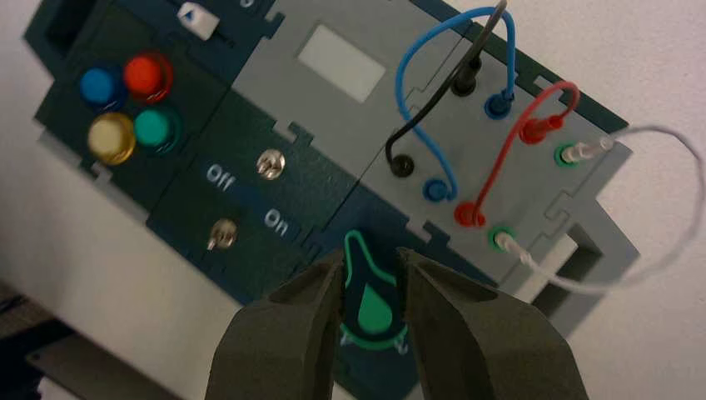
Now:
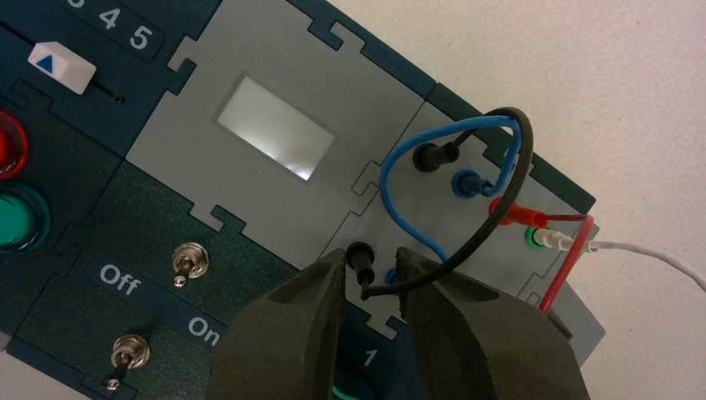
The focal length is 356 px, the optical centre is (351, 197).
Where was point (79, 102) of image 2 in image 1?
[205, 46]
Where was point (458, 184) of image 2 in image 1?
[489, 106]
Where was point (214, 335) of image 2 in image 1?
[284, 225]
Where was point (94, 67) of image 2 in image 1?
[218, 19]
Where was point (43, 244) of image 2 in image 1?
[174, 148]
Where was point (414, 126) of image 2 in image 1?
[452, 58]
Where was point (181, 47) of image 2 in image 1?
[275, 4]
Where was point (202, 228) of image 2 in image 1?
[282, 139]
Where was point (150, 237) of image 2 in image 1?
[244, 145]
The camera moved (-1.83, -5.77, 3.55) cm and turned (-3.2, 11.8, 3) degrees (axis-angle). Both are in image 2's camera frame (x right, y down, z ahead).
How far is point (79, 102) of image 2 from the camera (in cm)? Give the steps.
Match in image 1: (205, 46)
Lens distortion: small
Without the rotation = (205, 46) rotated by (3.2, -11.8, -3) degrees = (94, 13)
Disparity in y = 13 - 102 = -89 px
Pixels from centre = 13 - 197 = -184 px
Depth = (focal length × move down - pixels from centre × move ahead) / disparity = (356 × (-5.77) - (-184) × 3.55) / (-89) = (-2054.12 - (-653.2)) / (-89) = -1400.92 / (-89) = 15.7 cm
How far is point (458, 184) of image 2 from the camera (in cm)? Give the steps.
Match in image 1: (489, 106)
Lens distortion: small
Without the rotation = (489, 106) rotated by (3.2, -11.8, -3) degrees = (406, 85)
Disparity in y = 85 - 184 = -99 px
Pixels from centre = 85 - 197 = -112 px
Depth = (focal length × move down - pixels from centre × move ahead) / disparity = (356 × (-5.77) - (-112) × 3.55) / (-99) = (-2054.12 - (-397.6)) / (-99) = -1656.52 / (-99) = 16.7 cm
